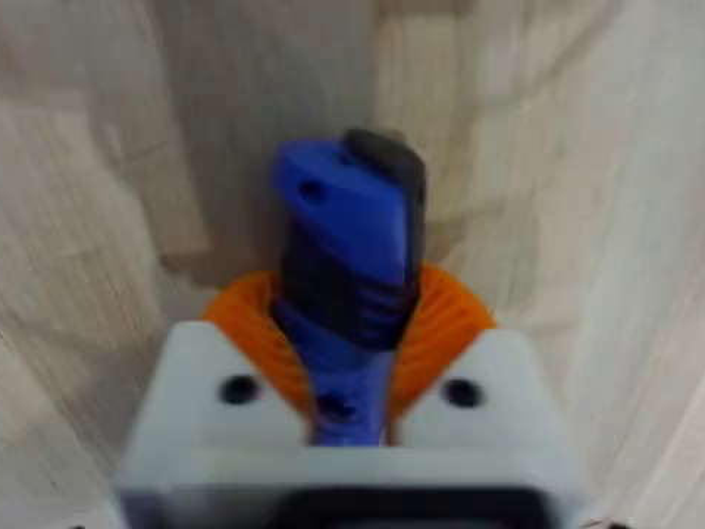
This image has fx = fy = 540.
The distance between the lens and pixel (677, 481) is 397 millimeters.
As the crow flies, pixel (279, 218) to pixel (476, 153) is 71 millimeters.
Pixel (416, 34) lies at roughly 155 millimeters from the camera.
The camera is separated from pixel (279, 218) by 180 millimeters.
